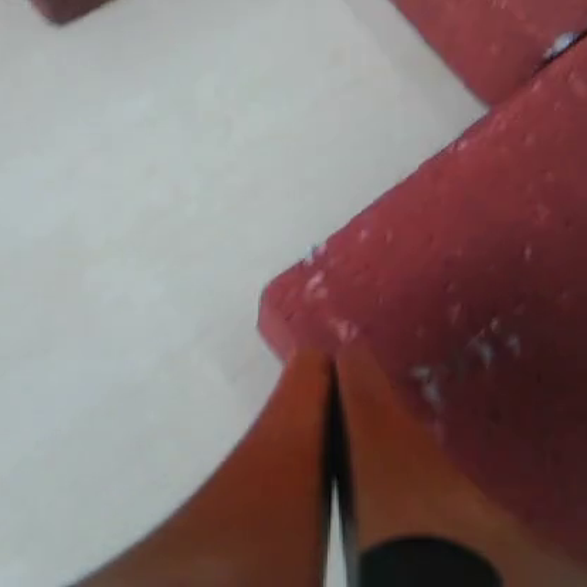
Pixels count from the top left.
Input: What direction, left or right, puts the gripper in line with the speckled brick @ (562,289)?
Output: Right.
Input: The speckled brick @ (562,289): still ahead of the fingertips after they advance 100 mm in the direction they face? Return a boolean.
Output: False
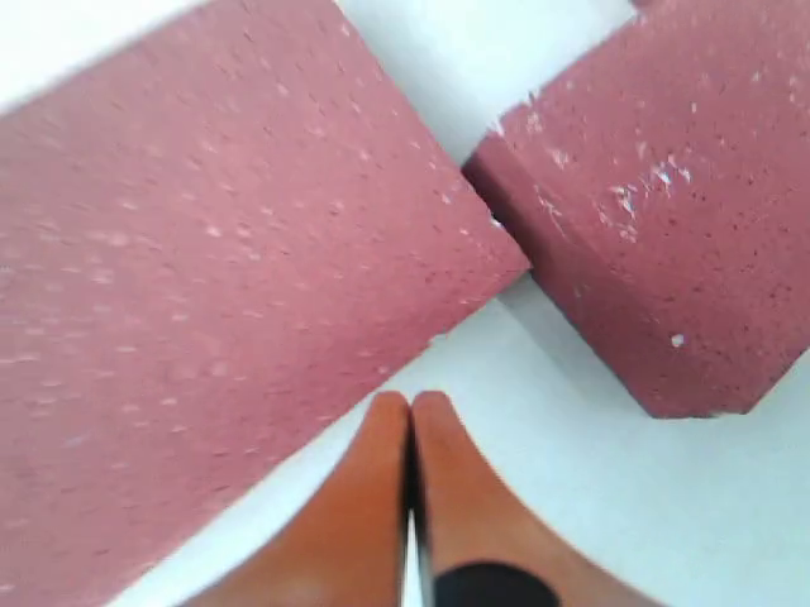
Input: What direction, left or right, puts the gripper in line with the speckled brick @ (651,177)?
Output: Right.
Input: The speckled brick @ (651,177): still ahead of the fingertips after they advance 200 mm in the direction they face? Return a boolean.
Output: False
